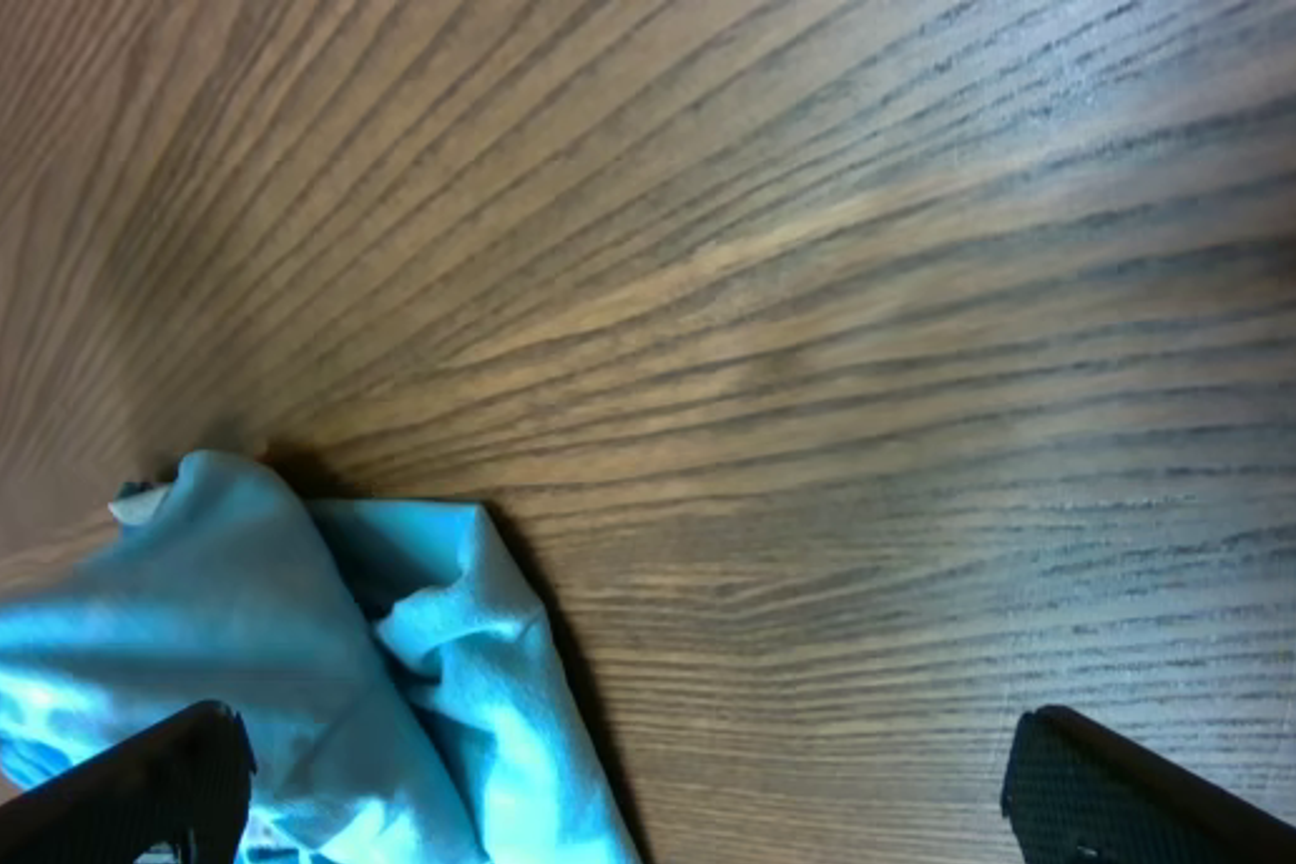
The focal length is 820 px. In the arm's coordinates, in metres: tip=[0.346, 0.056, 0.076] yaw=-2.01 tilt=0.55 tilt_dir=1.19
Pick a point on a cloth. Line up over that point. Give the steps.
Cloth: at (430, 799)
Going straight down, the gripper lands at: (856, 461)
Error right in the picture ≈ -0.091 m
Error up in the picture ≈ -0.110 m
Picture right, in the arm's axes = (cos(yaw), sin(yaw)) = (cos(-2.01), sin(-2.01)) = (-0.425, -0.905)
Picture up, in the arm's axes = (-sin(yaw), cos(yaw)) = (0.905, -0.425)
Move = error right × picture right + error up × picture up = -0.091 × (-0.425, -0.905) + (-0.110) × (0.905, -0.425) = (-0.061, 0.129) m
Goal = tip + move = (0.346, 0.056) + (-0.061, 0.129) = (0.285, 0.185) m
Distance to move = √((-0.061)² + 0.129²) = 0.143 m
Already lined up (within 0.02 m)? 0.143 ≥ 0.02, so no
